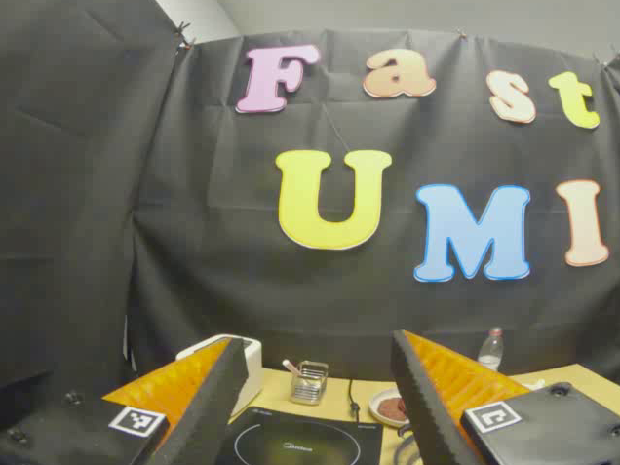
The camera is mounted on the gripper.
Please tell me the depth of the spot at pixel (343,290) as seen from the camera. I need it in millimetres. Depth: 870 millimetres.
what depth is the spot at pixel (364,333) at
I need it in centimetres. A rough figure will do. About 84 centimetres from the camera.
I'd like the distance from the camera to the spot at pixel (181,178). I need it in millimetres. The spot at pixel (181,178) sits about 988 millimetres away.
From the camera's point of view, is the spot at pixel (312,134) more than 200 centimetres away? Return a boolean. False
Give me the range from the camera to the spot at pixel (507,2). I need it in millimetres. Approximately 1297 millimetres.
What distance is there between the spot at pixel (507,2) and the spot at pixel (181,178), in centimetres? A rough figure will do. Best guess: 255 centimetres.
